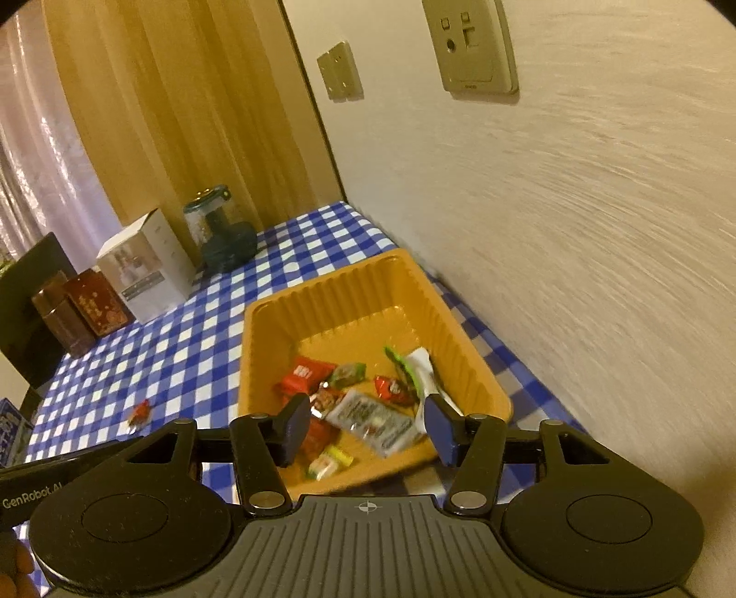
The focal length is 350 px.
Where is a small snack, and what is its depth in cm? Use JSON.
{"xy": [346, 374], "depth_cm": 35.3}
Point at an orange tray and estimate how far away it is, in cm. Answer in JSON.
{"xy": [346, 314], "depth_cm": 43.1}
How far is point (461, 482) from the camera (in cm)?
6.2
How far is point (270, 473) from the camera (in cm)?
6.6
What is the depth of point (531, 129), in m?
0.176
